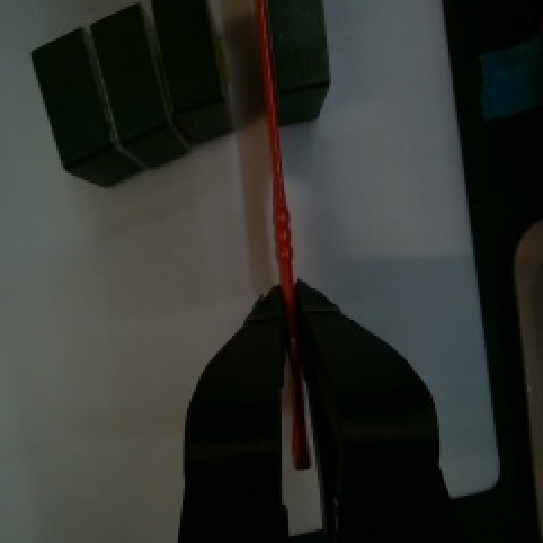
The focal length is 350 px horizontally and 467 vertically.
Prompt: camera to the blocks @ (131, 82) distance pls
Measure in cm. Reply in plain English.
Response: It's 13 cm away.

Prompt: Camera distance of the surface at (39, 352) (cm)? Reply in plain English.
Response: I'd estimate 17 cm.

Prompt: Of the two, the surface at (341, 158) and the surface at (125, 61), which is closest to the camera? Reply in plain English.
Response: The surface at (125, 61) is nearer the lens.

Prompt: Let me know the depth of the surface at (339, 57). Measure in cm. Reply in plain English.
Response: Looks like 16 cm.

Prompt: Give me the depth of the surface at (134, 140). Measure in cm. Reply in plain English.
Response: The camera is 13 cm from the surface at (134, 140).

